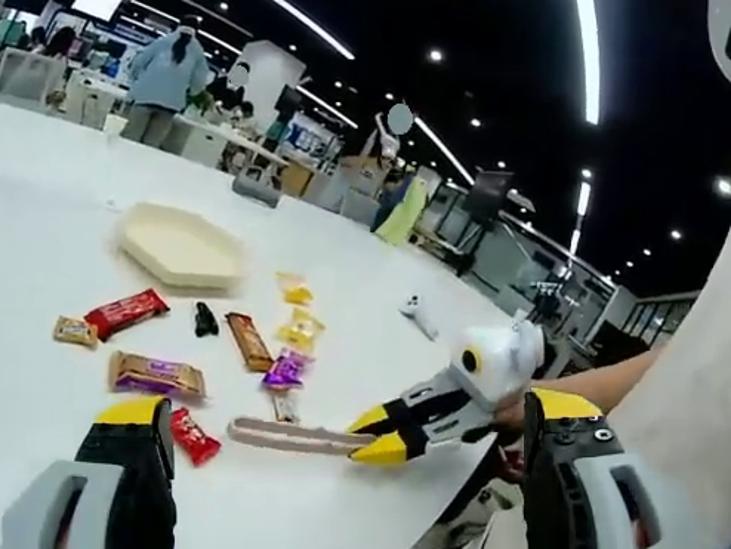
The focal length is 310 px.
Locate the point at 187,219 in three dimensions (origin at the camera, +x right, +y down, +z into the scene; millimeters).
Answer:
(-303, -90, 465)

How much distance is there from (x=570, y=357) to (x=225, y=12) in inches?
266.07

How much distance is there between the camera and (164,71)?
147.4 centimetres

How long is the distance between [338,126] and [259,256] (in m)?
5.65

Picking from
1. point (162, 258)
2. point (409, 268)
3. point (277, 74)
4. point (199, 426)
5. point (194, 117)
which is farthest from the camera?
point (277, 74)

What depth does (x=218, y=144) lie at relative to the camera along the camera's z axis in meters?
2.47

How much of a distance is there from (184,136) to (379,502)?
303.5cm

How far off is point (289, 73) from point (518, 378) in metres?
6.00

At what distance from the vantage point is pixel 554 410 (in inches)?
3.52

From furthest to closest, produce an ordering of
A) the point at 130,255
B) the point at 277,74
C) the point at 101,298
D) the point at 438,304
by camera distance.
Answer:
1. the point at 277,74
2. the point at 438,304
3. the point at 130,255
4. the point at 101,298

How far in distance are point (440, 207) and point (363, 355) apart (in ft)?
17.81

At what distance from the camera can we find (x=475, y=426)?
249 millimetres

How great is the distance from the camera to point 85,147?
48.7cm

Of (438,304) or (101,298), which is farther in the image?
(438,304)

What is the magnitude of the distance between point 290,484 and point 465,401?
17.9 centimetres

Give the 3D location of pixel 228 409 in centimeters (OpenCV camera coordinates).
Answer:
(-11.7, 12.0, 23.8)

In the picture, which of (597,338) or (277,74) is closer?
(597,338)

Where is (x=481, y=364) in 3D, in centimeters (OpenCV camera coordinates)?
(10.3, 8.1, 25.7)

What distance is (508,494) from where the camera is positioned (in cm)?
129.7

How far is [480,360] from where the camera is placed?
25.7cm

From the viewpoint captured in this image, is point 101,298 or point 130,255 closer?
point 101,298

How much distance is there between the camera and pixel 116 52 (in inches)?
118.76

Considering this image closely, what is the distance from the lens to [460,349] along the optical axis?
28.2 cm
